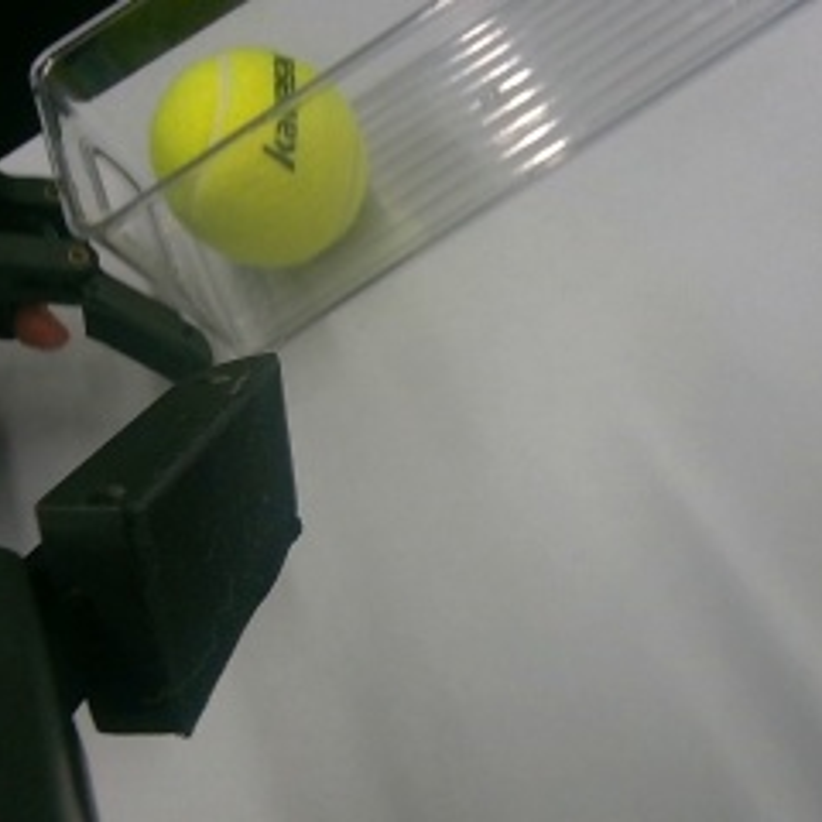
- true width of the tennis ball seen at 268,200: 2.5 in
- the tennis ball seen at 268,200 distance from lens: 8.8 in
